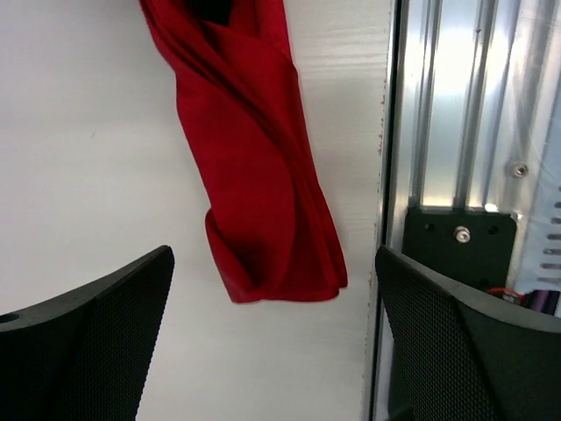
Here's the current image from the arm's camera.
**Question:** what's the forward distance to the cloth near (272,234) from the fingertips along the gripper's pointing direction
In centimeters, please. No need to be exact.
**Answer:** Approx. 6 cm.

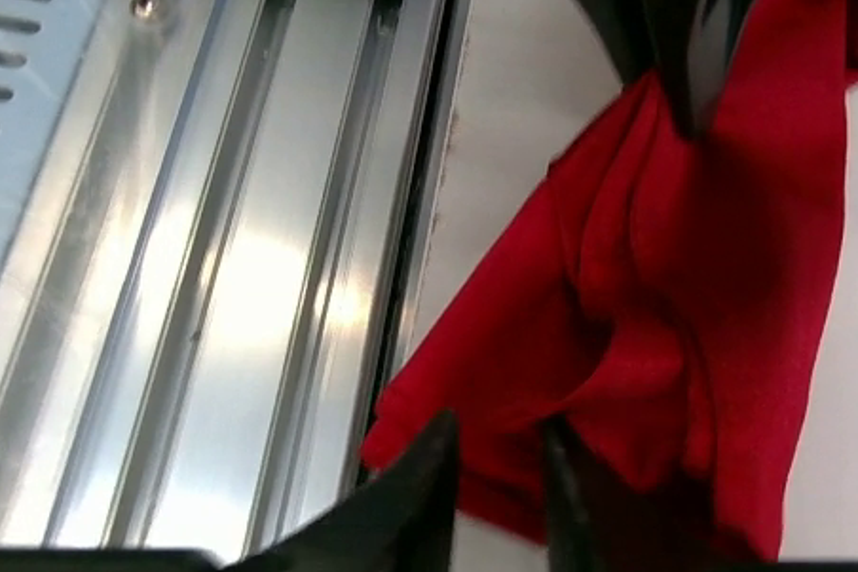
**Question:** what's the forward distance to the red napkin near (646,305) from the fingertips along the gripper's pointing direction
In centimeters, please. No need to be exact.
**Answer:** Approx. 3 cm.

